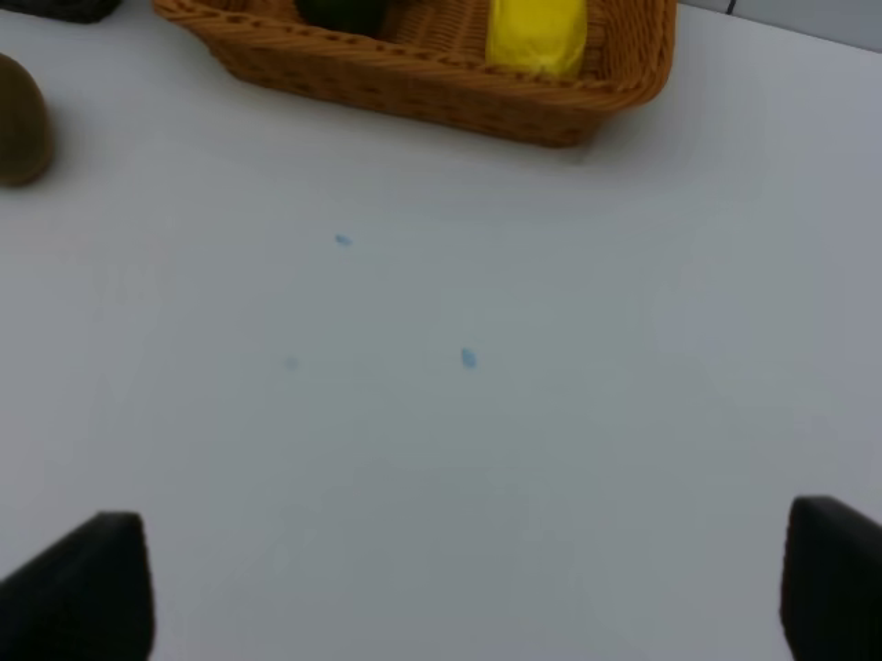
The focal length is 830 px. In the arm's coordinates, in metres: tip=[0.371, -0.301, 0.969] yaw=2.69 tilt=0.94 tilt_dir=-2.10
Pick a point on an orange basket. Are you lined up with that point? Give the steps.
Orange basket: at (414, 83)
Going straight down, the gripper lands: below the image
Gap right in the image: about 0.005 m
Gap up in the image: about 0.333 m
Image right, in the arm's axes = (cos(yaw), sin(yaw)) = (cos(2.69), sin(2.69)) = (-0.900, 0.436)
Image up, in the arm's axes = (-sin(yaw), cos(yaw)) = (-0.436, -0.900)
Move = gap right * image right + gap up * image up = 0.005 * (-0.900, 0.436) + 0.333 * (-0.436, -0.900) = (-0.150, -0.298) m
Goal = tip + move = (0.371, -0.301) + (-0.150, -0.298) = (0.221, -0.599) m
Distance to move = sqrt((-0.150)^2 + (-0.298)^2) = 0.334 m
Lined up (within 0.02 m)? 0.334 >= 0.02, so no
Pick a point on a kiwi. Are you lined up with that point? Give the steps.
Kiwi: at (21, 117)
Going straight down, the gripper lands: below the image
Gap right in the image: about -0.206 m
Gap up in the image: about 0.301 m
Image right, in the arm's axes = (cos(yaw), sin(yaw)) = (cos(2.69), sin(2.69)) = (-0.900, 0.436)
Image up, in the arm's axes = (-sin(yaw), cos(yaw)) = (-0.436, -0.900)
Move = gap right * image right + gap up * image up = -0.206 * (-0.900, 0.436) + 0.301 * (-0.436, -0.900) = (0.054, -0.361) m
Goal = tip + move = (0.371, -0.301) + (0.054, -0.361) = (0.425, -0.662) m
Distance to move = sqrt(0.054^2 + (-0.361)^2) = 0.365 m
Lined up (within 0.02 m)? 0.365 >= 0.02, so no
